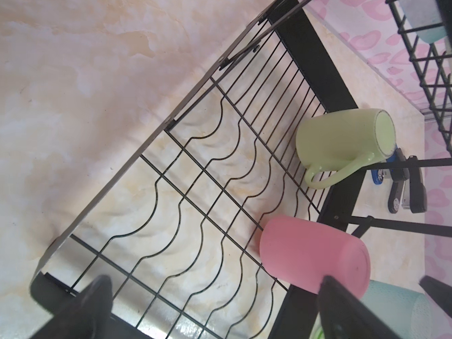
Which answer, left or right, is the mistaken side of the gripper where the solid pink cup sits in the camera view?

left

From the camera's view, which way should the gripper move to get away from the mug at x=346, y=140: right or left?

left

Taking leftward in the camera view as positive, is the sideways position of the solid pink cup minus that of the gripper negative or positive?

negative

